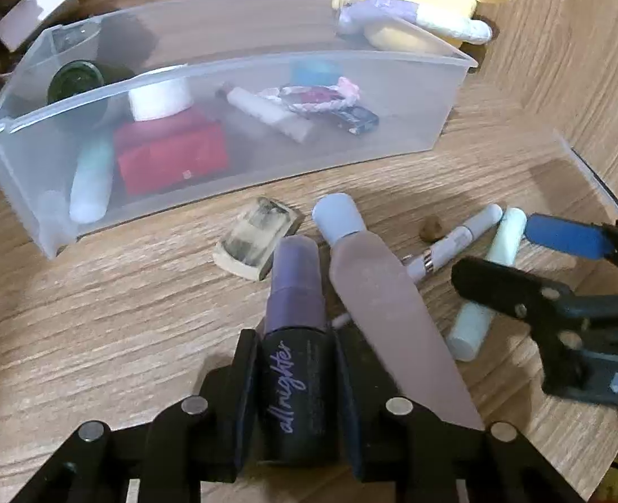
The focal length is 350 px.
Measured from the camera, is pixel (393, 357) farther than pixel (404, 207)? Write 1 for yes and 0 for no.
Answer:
0
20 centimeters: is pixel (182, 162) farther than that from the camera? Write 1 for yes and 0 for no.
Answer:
0
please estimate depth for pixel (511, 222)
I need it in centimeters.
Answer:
17.4 centimeters
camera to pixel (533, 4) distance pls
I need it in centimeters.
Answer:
24.8 centimeters
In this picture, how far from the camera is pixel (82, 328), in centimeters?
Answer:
12.3 centimeters
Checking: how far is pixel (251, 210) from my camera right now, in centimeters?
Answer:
16.0 centimeters
